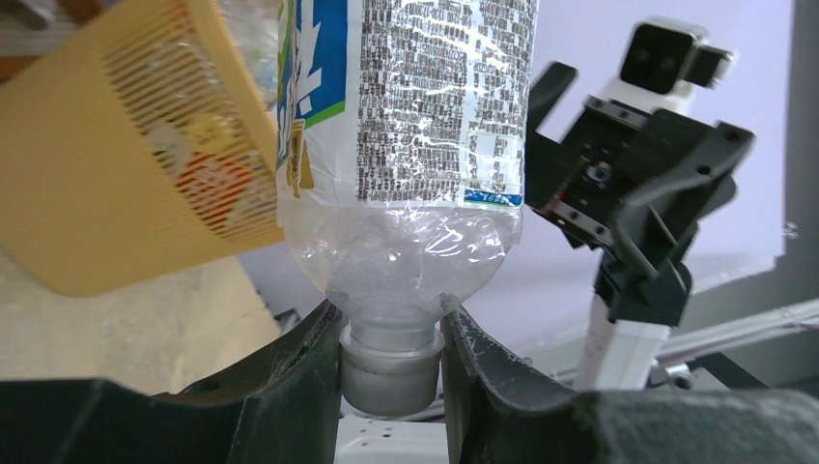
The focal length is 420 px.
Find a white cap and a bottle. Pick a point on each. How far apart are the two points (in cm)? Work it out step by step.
White cap: pixel (387, 377), depth: about 10.7 cm
Bottle: pixel (405, 72), depth: about 8.7 cm
Offset across the image: about 7.1 cm
Depth offset = 10.7 - 8.7 = 2.0 cm
Total distance = sqrt(offset across the image^2 + depth offset^2) = sqrt(7.1^2 + 2.0^2) = 7.4 cm
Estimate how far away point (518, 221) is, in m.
0.106
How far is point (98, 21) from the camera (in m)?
0.301
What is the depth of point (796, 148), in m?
0.713
